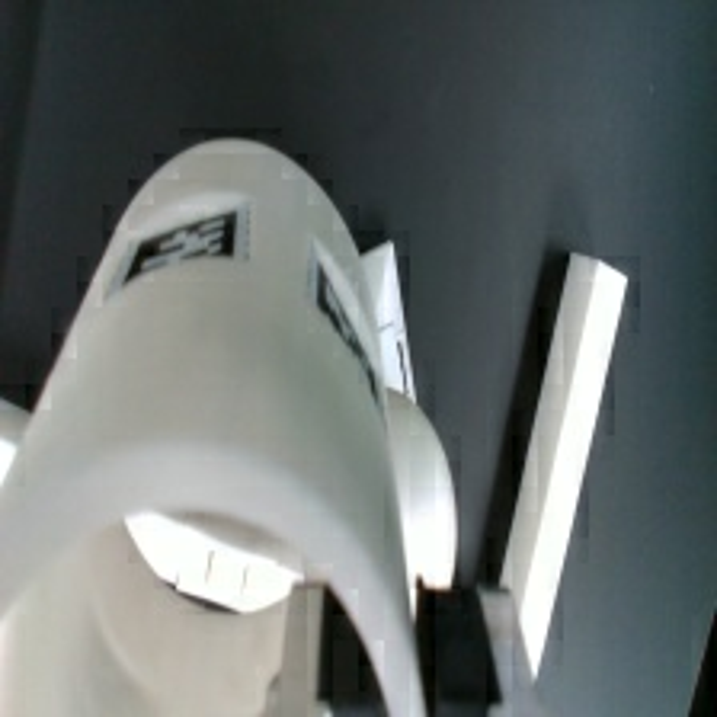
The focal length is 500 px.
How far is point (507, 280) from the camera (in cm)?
32.5
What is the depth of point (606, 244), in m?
0.333
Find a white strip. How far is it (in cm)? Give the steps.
Position in the image: (593, 292)
Opposite edges: (526, 458), (582, 470)
Apparent span = sqrt((582 - 526)^2 + (470 - 458)^2) = 57 px
Physical span: about 3.4 cm
Depth = focal length * physical span / apparent span = 500 * 3.4 / 57 = 29.8 cm
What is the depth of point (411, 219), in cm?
31.1
